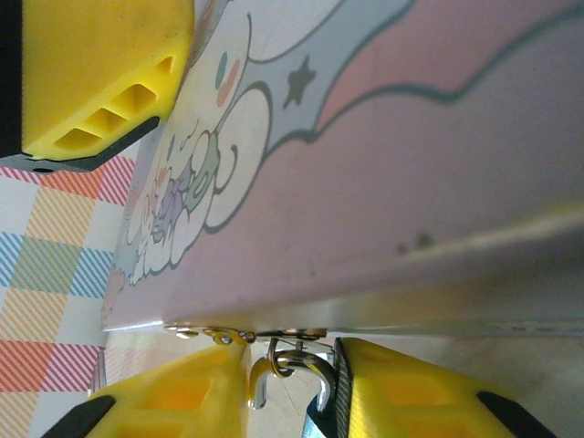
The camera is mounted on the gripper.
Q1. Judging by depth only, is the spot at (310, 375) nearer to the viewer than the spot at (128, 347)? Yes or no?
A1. yes

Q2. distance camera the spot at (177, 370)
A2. 7.3 centimetres

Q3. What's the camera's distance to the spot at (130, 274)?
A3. 9.9 centimetres

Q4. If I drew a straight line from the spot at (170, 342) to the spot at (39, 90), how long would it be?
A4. 24.6 centimetres

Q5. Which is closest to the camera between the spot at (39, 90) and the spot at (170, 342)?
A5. the spot at (39, 90)

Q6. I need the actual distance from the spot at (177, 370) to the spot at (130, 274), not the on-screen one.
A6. 3.7 centimetres

